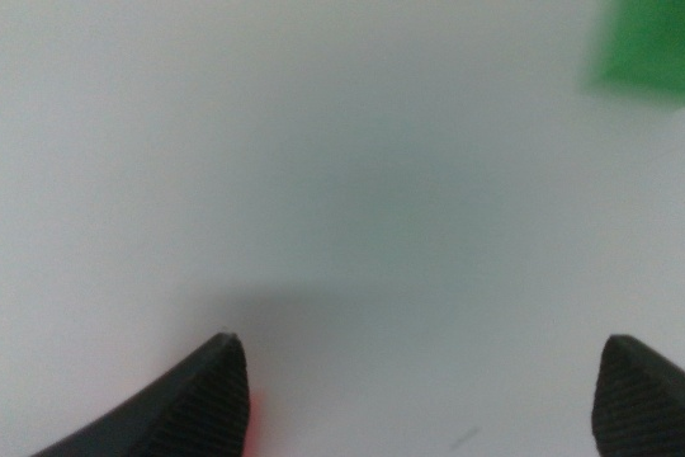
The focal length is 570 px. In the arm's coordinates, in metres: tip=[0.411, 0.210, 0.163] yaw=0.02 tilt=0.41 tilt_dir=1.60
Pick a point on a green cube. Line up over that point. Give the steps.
Green cube: at (676, 51)
Spot straight below the gripper: (404, 311)
Error right in the picture ≈ 0.105 m
Error up in the picture ≈ 0.108 m
Picture right, in the arm's axes = (cos(yaw), sin(yaw)) = (cos(0.02), sin(0.02)) = (1.000, 0.020)
Picture up, in the arm's axes = (-sin(yaw), cos(yaw)) = (-0.020, 1.000)
Move = error right · picture right + error up · picture up = 0.105 · (1.000, 0.020) + 0.108 · (-0.020, 1.000) = (0.103, 0.110) m
Target = tip + move = (0.411, 0.210) + (0.103, 0.110) = (0.514, 0.320) m
Distance to move = √(0.103² + 0.110²) = 0.151 m
Lined up before the move (within 0.02 m)? 0.151 ≥ 0.02, so no
